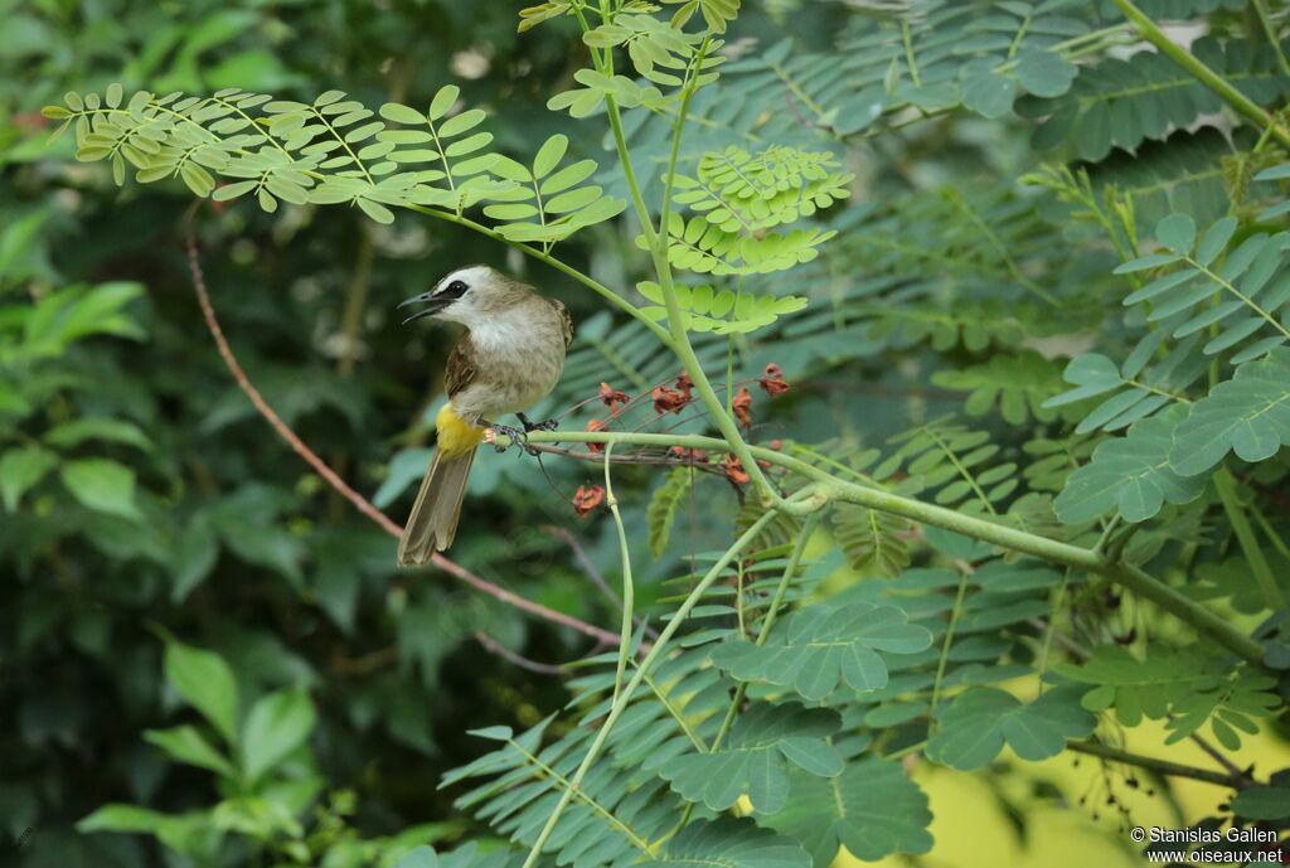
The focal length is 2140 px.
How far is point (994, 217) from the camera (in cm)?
138.9
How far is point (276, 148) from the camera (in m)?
0.980
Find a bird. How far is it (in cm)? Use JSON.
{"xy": [481, 386], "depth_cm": 120.9}
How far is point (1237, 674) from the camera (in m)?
1.110
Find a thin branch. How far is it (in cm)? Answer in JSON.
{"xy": [954, 524], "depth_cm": 99.1}
